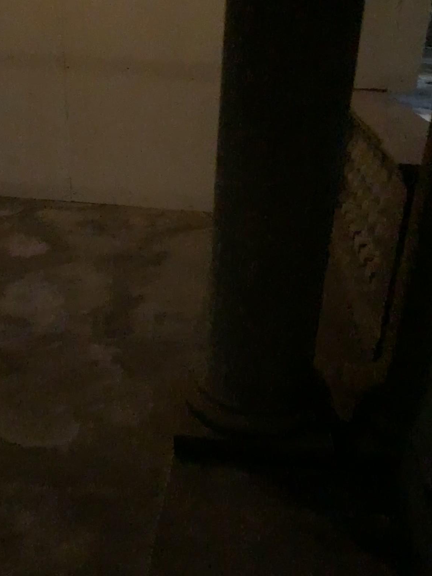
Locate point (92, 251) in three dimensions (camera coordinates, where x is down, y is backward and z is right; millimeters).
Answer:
(-240, -3928, -819)

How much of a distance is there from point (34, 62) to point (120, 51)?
676 mm

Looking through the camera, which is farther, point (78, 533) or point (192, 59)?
point (192, 59)

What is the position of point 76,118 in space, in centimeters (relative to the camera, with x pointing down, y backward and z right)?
(-133, -460, -109)

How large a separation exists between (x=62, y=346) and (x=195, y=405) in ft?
2.96

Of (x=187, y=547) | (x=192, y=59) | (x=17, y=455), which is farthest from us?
(x=192, y=59)

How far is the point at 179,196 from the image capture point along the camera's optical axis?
478 centimetres

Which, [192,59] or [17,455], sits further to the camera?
[192,59]

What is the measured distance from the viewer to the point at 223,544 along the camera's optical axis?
180cm

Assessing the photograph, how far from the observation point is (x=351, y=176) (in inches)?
152

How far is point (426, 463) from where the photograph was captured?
6.03ft

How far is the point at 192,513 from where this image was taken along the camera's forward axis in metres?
1.90

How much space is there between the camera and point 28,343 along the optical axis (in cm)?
281

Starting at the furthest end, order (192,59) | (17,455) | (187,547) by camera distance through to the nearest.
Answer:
(192,59) > (17,455) > (187,547)

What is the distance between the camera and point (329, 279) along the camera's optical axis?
130 inches

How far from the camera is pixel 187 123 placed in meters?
4.53

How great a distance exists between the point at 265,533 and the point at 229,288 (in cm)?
78

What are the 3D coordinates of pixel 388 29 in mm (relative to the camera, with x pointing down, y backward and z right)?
(-1800, -4088, 1197)

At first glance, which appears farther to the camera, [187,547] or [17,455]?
[17,455]

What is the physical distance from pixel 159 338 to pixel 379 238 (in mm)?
1434

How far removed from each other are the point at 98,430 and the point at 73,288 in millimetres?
1327

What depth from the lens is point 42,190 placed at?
4883mm

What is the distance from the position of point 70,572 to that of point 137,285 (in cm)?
197
